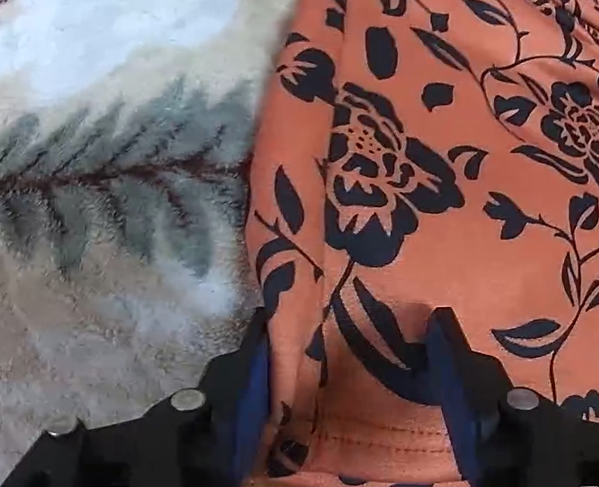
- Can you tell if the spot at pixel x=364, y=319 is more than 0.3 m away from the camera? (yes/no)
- no
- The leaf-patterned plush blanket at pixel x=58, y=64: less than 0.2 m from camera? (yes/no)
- yes
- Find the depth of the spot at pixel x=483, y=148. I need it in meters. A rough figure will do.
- around 0.16 m
